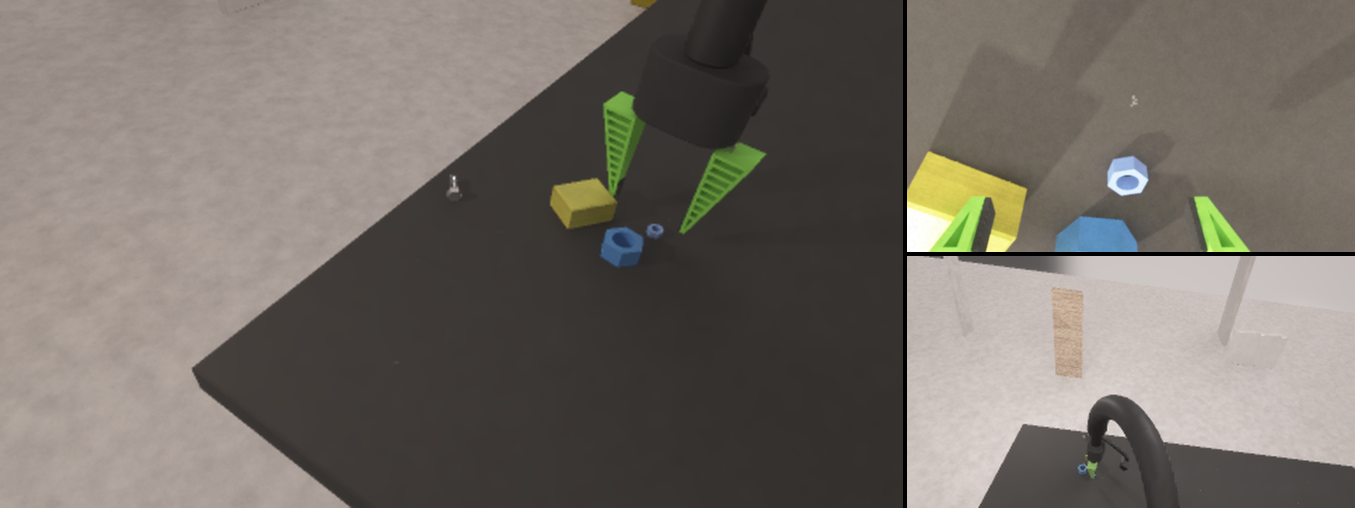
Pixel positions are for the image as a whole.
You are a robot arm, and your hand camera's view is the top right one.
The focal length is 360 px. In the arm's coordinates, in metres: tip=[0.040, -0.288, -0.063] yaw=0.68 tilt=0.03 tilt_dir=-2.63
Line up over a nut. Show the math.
Nut: at (1127, 181)
Where the gripper would land: (1091, 164)
Gap right in the image ≈ 0.013 m
Gap up in the image ≈ -0.006 m
Image right, in the arm's axes = (cos(yaw), sin(yaw)) = (cos(0.68), sin(0.68)) = (0.778, 0.629)
Image up, in the arm's axes = (-sin(yaw), cos(yaw)) = (-0.629, 0.778)
Move = gap right × image right + gap up × image up = 0.013 × (0.778, 0.629) + (-0.006) × (-0.629, 0.778) = (0.014, 0.004) m
Target = tip + move = (0.040, -0.288) + (0.014, 0.004) = (0.054, -0.284) m
Length of the move = √(0.014² + 0.004²) = 0.015 m
Already lined up (within 0.02 m)? 0.015 < 0.02, so yes
